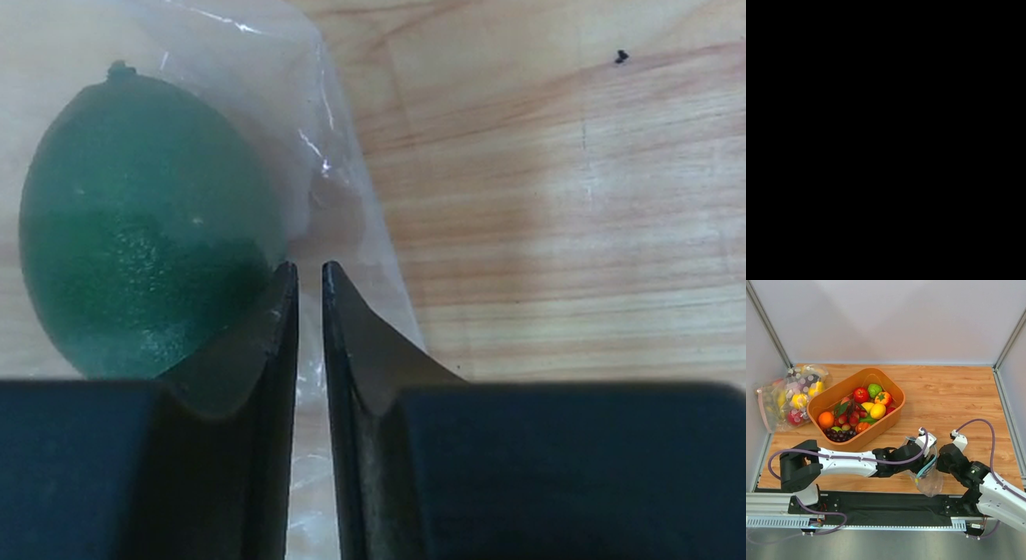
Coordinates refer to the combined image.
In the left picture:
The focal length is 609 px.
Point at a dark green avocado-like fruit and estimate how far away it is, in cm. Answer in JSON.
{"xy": [143, 229], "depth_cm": 13.1}
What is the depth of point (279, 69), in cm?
17.4
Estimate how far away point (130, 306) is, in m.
0.129
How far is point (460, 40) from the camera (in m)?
0.158
